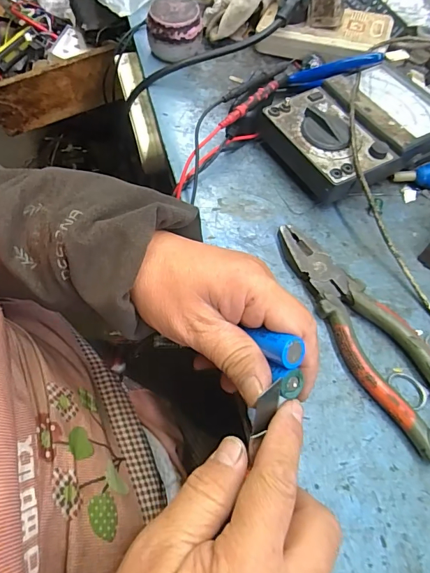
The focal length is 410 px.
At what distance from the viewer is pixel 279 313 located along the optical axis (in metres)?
0.238

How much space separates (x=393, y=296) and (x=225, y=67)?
0.327 metres

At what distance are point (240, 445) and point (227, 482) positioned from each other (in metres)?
0.020

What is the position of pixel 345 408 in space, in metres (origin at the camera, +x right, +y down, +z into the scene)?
(0.092, 0.084, 0.303)

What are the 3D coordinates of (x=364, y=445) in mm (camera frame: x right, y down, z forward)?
(100, 106, 293)

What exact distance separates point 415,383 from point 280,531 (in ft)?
0.571

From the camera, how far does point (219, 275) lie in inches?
9.33

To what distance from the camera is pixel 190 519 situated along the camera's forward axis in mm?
201

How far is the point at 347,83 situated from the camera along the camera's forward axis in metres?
0.397

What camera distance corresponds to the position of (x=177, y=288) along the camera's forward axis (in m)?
0.242

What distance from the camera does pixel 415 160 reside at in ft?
1.292

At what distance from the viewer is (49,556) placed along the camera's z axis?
24.9 cm

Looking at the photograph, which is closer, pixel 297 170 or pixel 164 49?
pixel 297 170

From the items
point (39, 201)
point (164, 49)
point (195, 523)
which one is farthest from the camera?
point (164, 49)

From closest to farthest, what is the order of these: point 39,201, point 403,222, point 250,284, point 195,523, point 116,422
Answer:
point 195,523 → point 250,284 → point 39,201 → point 116,422 → point 403,222

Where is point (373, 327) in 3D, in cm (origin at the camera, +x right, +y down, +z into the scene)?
(12.4, 3.1, 33.3)

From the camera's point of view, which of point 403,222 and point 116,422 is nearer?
point 116,422

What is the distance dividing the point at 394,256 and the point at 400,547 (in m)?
0.207

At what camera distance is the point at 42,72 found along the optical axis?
0.620m

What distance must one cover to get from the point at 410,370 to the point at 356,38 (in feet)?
1.199

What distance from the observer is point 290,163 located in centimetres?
38.1

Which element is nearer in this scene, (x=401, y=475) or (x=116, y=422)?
(x=401, y=475)

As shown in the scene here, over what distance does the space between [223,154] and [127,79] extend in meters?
0.207
